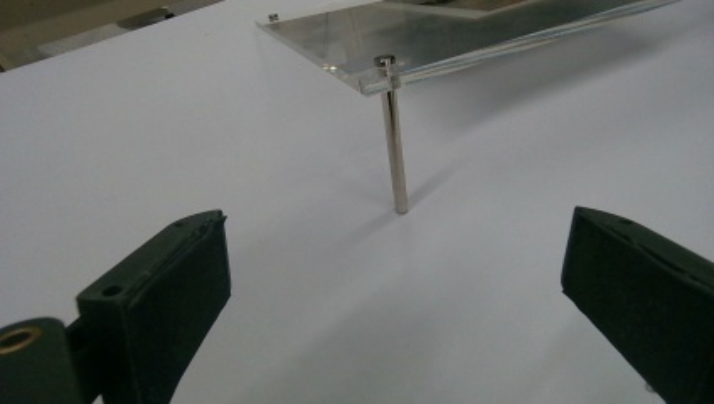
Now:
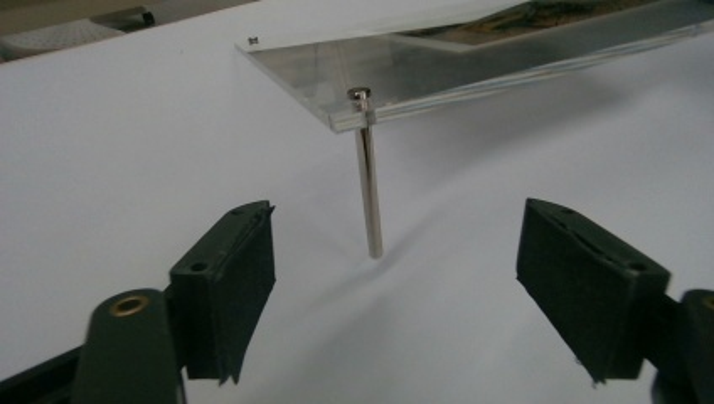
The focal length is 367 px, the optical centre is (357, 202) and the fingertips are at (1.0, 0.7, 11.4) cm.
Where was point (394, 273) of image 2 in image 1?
[418, 221]
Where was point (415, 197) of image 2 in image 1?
[437, 150]
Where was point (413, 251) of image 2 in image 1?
[436, 200]
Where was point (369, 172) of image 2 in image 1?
[394, 131]
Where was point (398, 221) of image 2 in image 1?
[421, 169]
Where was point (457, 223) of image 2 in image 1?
[478, 171]
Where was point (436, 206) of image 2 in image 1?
[458, 156]
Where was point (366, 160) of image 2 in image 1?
[391, 120]
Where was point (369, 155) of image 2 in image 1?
[394, 115]
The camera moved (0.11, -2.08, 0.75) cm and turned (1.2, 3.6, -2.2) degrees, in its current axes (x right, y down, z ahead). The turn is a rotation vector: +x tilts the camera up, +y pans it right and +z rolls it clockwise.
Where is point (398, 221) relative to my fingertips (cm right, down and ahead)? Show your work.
In image 1: (421, 169)
Lens distortion: small
Corrected for the turn = (421, 169) rotated by (-1.2, -3.6, 2.2) degrees = (398, 179)
Disparity in y = 179 − 221 = -42 px
Pixels from centre = 179 − 202 = -23 px
Depth = (focal length × move down − pixels from centre × move ahead) ÷ disparity = (367 × (-2.08) − (-23) × 0.75) ÷ (-42) = (-763.36 − (-17.25)) ÷ (-42) = -746.11 ÷ (-42) = 17.8 cm
Right of the camera = (x − centre x) × depth ÷ focal length = (398 − 357) × 17.8 ÷ 367 = 2.0 cm
Down from the camera = (y − centre y) × depth ÷ focal length = (221 − 202) × 17.8 ÷ 367 = 0.9 cm
From the fingertips = (right, down, depth) − fingertips = (2.0, 0.9, 17.8) − (1.0, 0.7, 11.4) = (1.0, 0.2, 6.4) cm
Would the fingertips close on that exact spot? no
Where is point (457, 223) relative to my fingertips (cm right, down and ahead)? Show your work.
In image 1: (478, 171)
Lens distortion: small
Corrected for the turn = (478, 171) rotated by (-1.2, -3.6, 2.2) degrees = (454, 183)
Disparity in y = 183 − 223 = -40 px
Pixels from centre = 183 − 202 = -19 px
Depth = (focal length × move down − pixels from centre × move ahead) ÷ disparity = (367 × (-2.08) − (-19) × 0.75) ÷ (-40) = (-763.36 − (-14.25)) ÷ (-40) = -749.11 ÷ (-40) = 18.7 cm
Right of the camera = (x − centre x) × depth ÷ focal length = (457 − 357) × 18.7 ÷ 367 = 5.1 cm
Down from the camera = (y − centre y) × depth ÷ focal length = (223 − 202) × 18.7 ÷ 367 = 1.1 cm
From the fingertips = (right, down, depth) − fingertips = (5.1, 1.1, 18.7) − (1.0, 0.7, 11.4) = (4.1, 0.4, 7.3) cm
Would the fingertips close on that exact spot? no
